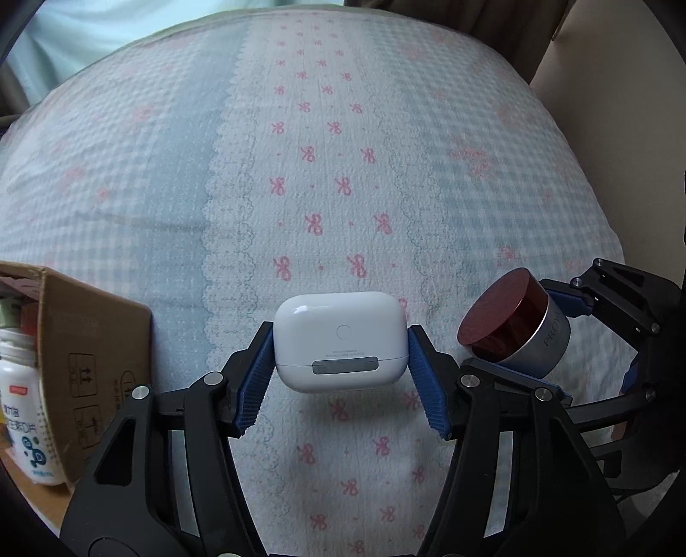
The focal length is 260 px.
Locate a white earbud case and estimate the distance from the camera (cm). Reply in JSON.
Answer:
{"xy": [341, 341], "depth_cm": 10.2}

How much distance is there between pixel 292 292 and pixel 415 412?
4.45 inches

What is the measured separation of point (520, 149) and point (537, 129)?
0.095m

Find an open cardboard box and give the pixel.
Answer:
(90, 364)

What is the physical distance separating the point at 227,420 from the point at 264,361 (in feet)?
0.114

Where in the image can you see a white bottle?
[22, 411]

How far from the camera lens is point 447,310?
0.170m

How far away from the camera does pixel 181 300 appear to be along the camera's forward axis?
0.153 meters

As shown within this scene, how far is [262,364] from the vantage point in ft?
0.302

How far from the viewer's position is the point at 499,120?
24.8 cm

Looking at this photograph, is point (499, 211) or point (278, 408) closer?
point (278, 408)

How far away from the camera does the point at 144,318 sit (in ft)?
0.455

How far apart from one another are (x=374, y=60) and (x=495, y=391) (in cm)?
34.6

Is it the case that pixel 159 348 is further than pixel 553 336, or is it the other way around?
pixel 159 348

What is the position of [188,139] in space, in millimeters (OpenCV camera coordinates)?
(-138, -110, 188)

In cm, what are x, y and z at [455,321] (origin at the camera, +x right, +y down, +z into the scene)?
(7.8, 4.1, 16.9)

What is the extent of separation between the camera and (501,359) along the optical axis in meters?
0.109

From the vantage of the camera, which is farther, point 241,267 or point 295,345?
point 241,267

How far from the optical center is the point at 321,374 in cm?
9.9

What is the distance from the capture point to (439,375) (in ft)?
0.272
